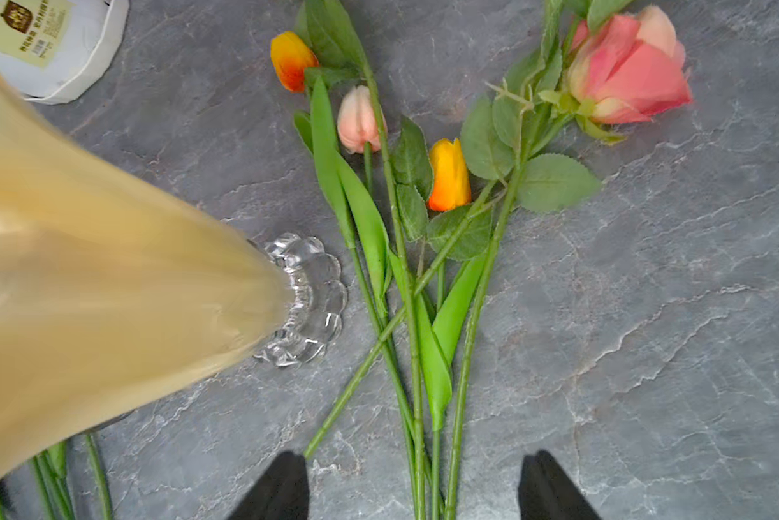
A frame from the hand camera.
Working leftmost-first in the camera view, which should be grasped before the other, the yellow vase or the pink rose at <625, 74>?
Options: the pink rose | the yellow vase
the yellow vase

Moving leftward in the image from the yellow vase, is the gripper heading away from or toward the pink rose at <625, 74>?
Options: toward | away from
away from

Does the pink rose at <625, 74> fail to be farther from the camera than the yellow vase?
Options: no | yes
no

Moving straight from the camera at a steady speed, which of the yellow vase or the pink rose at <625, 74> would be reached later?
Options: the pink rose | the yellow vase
the pink rose

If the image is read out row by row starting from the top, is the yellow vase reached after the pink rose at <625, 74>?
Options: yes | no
yes

